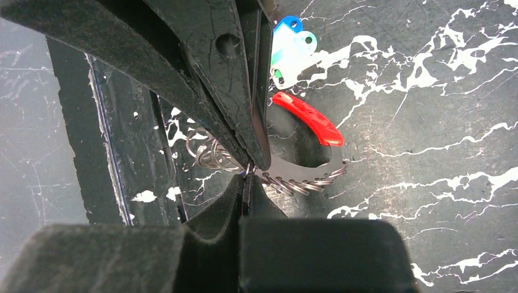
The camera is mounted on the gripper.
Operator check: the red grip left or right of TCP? Right.
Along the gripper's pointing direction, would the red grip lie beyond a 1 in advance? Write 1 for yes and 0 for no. 1
